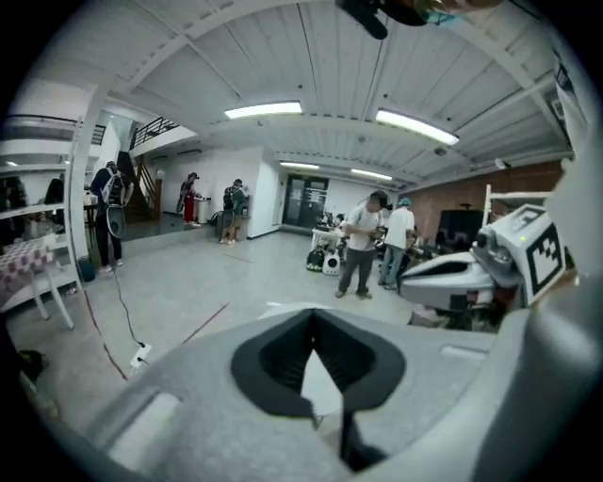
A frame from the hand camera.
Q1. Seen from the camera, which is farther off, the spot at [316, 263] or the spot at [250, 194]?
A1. The spot at [250, 194].

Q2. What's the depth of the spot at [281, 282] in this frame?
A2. 2.07 m.

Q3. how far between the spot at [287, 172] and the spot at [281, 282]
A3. 4.70 m.

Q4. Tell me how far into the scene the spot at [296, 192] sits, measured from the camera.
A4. 5.37 m.

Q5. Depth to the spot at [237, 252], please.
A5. 2.86 m.

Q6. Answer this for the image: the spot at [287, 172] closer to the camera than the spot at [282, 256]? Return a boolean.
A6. False

